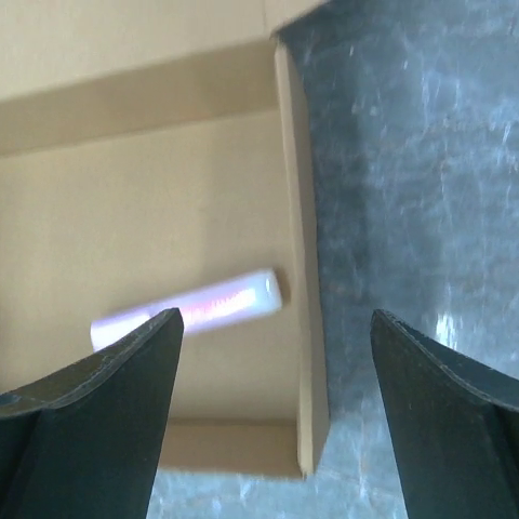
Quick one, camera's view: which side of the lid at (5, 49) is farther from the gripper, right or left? Left.
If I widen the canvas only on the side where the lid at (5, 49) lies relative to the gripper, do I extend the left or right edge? Left.
